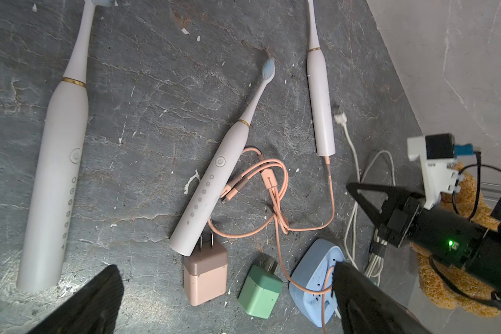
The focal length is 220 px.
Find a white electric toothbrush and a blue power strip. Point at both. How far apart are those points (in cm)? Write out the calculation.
White electric toothbrush: pixel (184, 238), depth ≈ 20.5 cm
Blue power strip: pixel (323, 255), depth ≈ 32.0 cm
Difference in the image plane ≈ 18.8 cm
Depth difference = 32.0 - 20.5 = 11.5 cm
Distance = √(difference in the image plane² + depth difference²) = √(18.8² + 11.5²) = 22.0 cm
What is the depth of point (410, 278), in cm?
59.6
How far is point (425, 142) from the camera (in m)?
0.287
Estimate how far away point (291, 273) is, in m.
0.327
